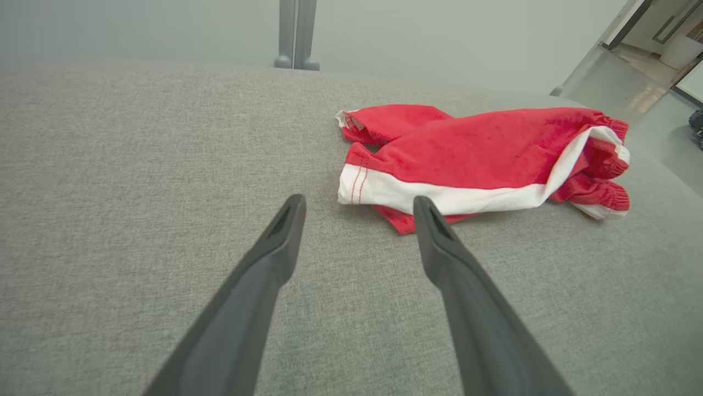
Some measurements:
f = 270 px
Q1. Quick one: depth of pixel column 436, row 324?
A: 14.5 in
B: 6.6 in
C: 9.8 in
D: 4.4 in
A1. B

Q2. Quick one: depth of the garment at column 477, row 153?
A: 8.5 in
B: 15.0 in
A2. A

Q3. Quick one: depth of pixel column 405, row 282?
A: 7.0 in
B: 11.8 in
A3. A

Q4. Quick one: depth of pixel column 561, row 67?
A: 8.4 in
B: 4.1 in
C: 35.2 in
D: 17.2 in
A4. C

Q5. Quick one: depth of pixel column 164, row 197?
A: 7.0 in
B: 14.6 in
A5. A

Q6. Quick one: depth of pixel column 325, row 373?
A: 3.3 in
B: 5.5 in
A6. B

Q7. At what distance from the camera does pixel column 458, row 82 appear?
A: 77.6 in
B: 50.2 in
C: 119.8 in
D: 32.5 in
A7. D

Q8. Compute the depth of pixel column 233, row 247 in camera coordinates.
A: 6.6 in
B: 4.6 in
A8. A

